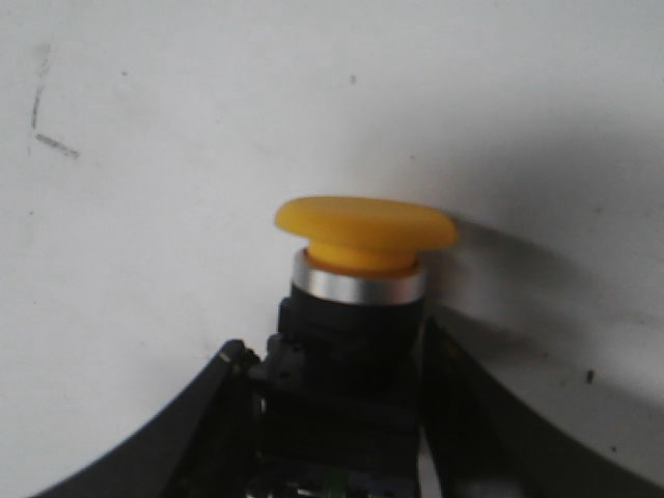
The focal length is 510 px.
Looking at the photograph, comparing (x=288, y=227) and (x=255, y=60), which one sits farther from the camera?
(x=255, y=60)

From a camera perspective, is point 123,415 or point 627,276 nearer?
point 627,276

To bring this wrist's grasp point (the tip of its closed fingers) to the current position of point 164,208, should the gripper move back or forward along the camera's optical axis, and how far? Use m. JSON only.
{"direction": "forward", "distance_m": 0.030}

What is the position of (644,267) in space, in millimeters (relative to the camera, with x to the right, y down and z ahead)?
(69, 7, 112)

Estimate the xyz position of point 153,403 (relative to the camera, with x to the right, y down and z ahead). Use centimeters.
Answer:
(-5.4, 5.1, 15.8)

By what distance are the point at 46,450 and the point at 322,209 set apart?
0.14 metres

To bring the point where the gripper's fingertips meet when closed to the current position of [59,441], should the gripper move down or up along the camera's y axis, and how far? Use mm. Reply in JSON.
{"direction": "down", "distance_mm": 36}

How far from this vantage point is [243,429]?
0.257ft

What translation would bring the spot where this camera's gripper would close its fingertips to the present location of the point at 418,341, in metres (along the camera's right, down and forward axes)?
(0.018, -0.007, 0.004)

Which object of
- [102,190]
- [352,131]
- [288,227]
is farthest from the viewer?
[102,190]

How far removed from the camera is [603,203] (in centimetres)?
11.3

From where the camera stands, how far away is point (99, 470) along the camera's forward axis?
2.69 inches

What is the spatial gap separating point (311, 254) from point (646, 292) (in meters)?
0.07

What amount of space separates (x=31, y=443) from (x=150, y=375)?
5.8cm

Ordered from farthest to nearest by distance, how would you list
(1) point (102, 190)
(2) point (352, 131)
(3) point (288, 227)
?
1. (1) point (102, 190)
2. (2) point (352, 131)
3. (3) point (288, 227)

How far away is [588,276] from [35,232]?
0.16m

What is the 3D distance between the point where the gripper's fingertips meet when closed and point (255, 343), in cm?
3.7

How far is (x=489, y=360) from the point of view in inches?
4.93

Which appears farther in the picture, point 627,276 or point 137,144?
point 137,144

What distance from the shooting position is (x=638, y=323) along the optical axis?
0.11 metres

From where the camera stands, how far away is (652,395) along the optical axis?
0.12 meters

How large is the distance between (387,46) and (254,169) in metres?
0.05

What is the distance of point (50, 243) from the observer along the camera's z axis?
0.16m

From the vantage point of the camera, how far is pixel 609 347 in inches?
4.60

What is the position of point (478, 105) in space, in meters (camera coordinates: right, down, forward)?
(0.034, -0.030, 0.118)

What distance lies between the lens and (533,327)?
121 millimetres

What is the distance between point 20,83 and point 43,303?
0.07 m
